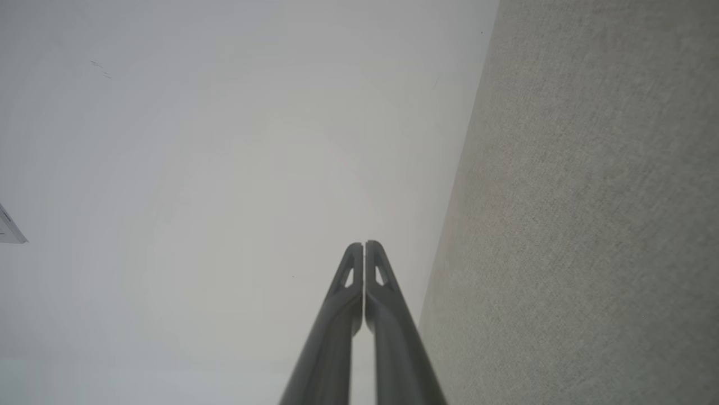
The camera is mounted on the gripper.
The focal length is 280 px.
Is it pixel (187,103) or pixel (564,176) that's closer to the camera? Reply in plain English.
Pixel (187,103) and pixel (564,176) differ in depth, and the closer of them is pixel (564,176).
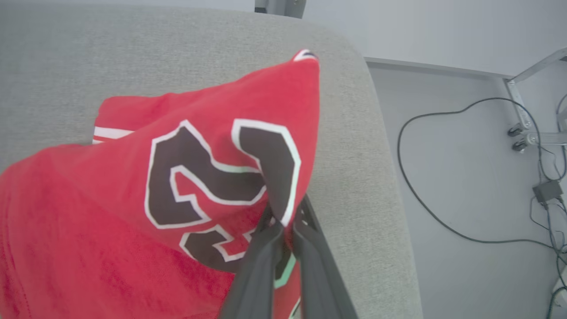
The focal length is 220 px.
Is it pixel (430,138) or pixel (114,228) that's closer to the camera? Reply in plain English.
Pixel (430,138) and pixel (114,228) differ in depth, and the closer of them is pixel (114,228).
